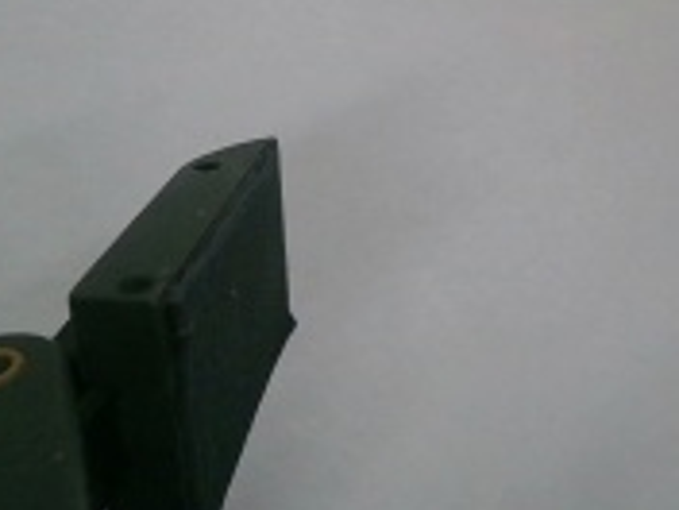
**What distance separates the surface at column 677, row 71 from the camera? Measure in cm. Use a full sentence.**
From the lens, the surface at column 677, row 71 is about 21.1 centimetres away.

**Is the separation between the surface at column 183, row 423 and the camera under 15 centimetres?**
yes

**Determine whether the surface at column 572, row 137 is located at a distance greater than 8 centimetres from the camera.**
yes

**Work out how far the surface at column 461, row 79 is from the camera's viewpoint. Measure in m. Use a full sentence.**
The z-distance from the camera to the surface at column 461, row 79 is 0.188 metres.

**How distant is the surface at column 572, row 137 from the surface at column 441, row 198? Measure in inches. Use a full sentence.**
A string stretched from the surface at column 441, row 198 to the surface at column 572, row 137 would measure 1.6 inches.

